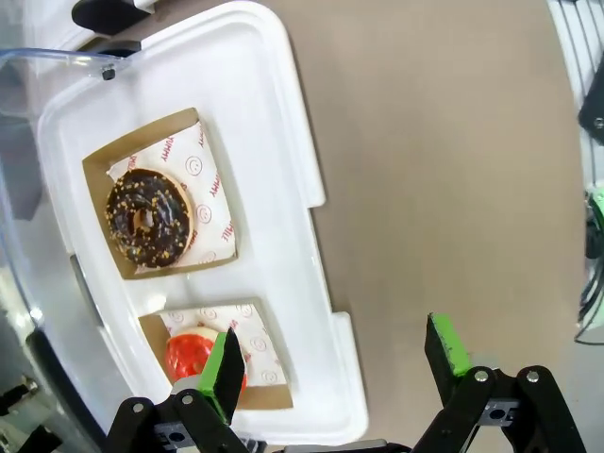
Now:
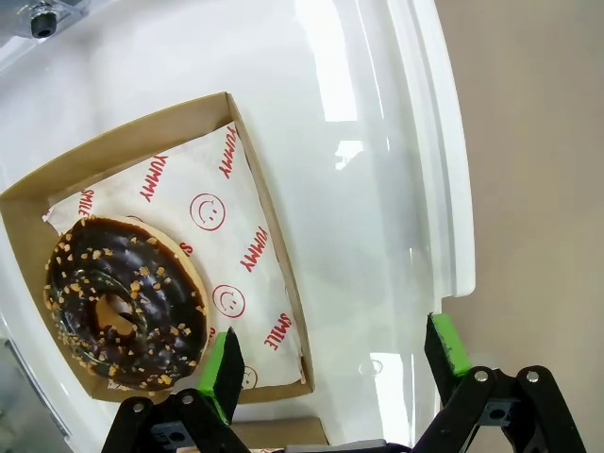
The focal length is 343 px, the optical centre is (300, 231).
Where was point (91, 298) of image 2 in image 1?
[131, 210]
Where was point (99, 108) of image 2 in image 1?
[139, 113]
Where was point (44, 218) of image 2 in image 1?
[107, 172]
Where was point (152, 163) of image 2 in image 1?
[166, 141]
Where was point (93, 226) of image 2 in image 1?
[135, 173]
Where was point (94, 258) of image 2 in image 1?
[135, 187]
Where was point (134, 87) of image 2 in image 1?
[157, 103]
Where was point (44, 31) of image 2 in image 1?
[109, 78]
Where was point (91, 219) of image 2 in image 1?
[134, 169]
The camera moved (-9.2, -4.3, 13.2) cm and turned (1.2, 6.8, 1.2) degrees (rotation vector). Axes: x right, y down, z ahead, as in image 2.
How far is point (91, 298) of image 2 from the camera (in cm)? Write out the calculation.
Match in image 1: (131, 210)
Lens distortion: too large to triangulate
Depth by eye ≈ 14.5 cm
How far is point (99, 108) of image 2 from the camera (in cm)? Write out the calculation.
Match in image 1: (139, 113)
Lens distortion: too large to triangulate
Depth by eye ≈ 14.1 cm
